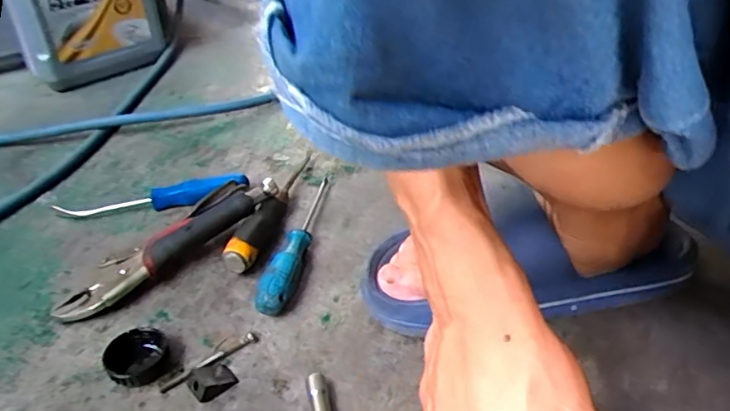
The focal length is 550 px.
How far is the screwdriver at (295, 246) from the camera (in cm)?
52.5
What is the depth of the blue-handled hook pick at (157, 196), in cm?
58.8
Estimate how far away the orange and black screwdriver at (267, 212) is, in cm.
56.5
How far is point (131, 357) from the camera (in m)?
0.41
